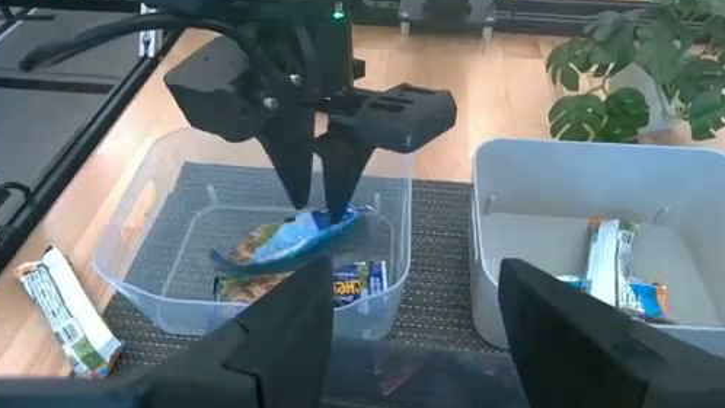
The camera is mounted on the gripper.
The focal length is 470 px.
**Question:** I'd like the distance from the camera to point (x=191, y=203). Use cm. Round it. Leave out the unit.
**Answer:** 42

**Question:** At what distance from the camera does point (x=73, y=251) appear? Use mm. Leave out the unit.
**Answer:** 394

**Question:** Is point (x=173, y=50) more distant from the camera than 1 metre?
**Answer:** No

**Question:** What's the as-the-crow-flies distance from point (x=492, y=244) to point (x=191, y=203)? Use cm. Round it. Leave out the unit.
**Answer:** 26

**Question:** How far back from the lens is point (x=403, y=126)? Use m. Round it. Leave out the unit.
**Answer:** 0.23

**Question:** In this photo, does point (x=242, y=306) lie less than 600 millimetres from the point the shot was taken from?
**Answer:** Yes

